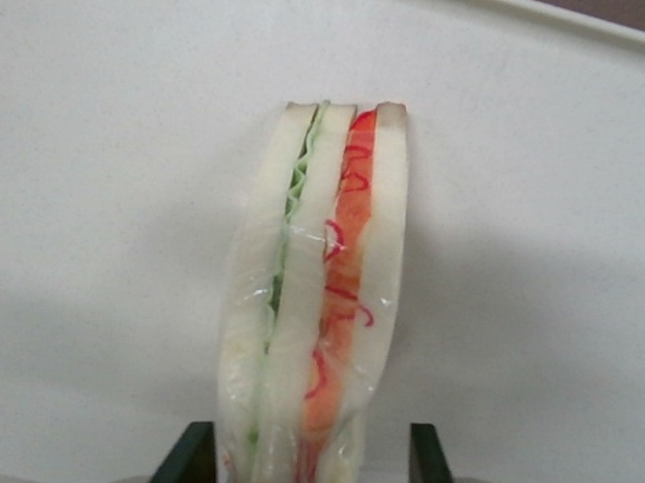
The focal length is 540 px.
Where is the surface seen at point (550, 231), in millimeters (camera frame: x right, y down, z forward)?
(93, -4, 213)

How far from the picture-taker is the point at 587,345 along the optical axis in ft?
0.727

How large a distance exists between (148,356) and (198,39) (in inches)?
5.22

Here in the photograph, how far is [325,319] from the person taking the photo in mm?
149

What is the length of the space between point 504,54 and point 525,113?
0.023 meters

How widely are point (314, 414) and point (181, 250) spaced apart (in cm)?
11.1

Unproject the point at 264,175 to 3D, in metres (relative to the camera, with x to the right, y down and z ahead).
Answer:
(-0.018, -0.021, 0.175)

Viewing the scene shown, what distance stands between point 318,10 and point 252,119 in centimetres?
4.7

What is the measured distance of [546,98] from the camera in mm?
203

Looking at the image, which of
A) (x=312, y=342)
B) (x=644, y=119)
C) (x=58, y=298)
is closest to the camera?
(x=312, y=342)

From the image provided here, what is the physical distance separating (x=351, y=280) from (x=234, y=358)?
1.54 inches

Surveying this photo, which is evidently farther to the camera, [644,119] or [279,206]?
[644,119]

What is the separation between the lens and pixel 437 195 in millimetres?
213

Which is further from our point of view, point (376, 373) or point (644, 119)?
point (644, 119)

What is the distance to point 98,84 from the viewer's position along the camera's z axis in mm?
214

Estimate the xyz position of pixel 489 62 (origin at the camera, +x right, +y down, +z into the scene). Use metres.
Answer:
(0.063, -0.067, 0.202)

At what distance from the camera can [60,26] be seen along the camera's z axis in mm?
210

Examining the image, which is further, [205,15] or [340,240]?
[205,15]

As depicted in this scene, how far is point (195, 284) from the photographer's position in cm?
22.8

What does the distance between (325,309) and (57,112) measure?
14.1cm

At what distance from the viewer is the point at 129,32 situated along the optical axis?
0.685ft

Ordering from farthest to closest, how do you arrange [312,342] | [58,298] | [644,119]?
[58,298] > [644,119] > [312,342]

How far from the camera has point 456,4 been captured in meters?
0.199
